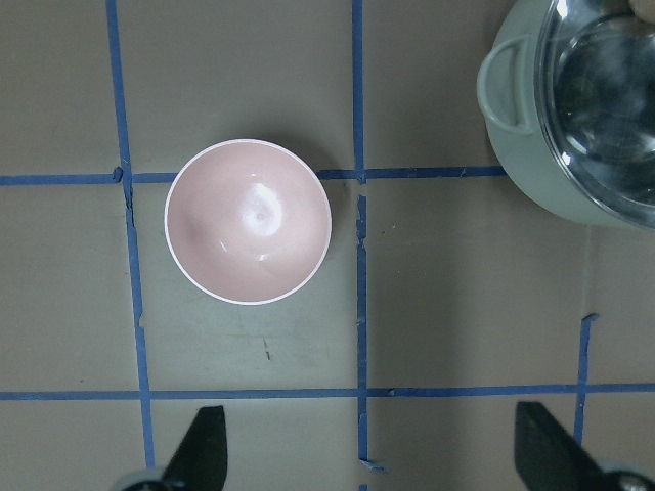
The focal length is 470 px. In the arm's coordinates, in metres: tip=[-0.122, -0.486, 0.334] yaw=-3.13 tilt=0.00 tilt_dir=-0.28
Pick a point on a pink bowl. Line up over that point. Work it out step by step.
Pink bowl: pixel (249, 220)
Going straight down, the gripper lands at: (345, 265)
Gap right in the image ≈ -0.097 m
Gap up in the image ≈ 0.049 m
Image right, in the arm's axes = (cos(yaw), sin(yaw)) = (cos(-3.13), sin(-3.13)) = (-1.000, -0.012)
Image up, in the arm's axes = (-sin(yaw), cos(yaw)) = (0.012, -1.000)
Move = gap right × image right + gap up × image up = -0.097 × (-1.000, -0.012) + 0.049 × (0.012, -1.000) = (0.098, -0.048) m
Target = tip + move = (-0.122, -0.486) + (0.098, -0.048) = (-0.024, -0.534) m
Length of the move = √(0.098² + (-0.048)²) = 0.109 m
Lined up before the move (within 0.02 m)? 0.109 ≥ 0.02, so no
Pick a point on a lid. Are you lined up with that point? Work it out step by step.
Lid: pixel (595, 82)
Going straight down, the gripper lands at: (345, 265)
Gap right in the image ≈ 0.225 m
Gap up in the image ≈ 0.170 m
Image right, in the arm's axes = (cos(yaw), sin(yaw)) = (cos(-3.13), sin(-3.13)) = (-1.000, -0.012)
Image up, in the arm's axes = (-sin(yaw), cos(yaw)) = (0.012, -1.000)
Move = gap right × image right + gap up × image up = 0.225 × (-1.000, -0.012) + 0.170 × (0.012, -1.000) = (-0.223, -0.173) m
Target = tip + move = (-0.122, -0.486) + (-0.223, -0.173) = (-0.345, -0.659) m
Length of the move = √((-0.223)² + (-0.173)²) = 0.282 m
Lined up (within 0.02 m)? 0.282 ≥ 0.02, so no
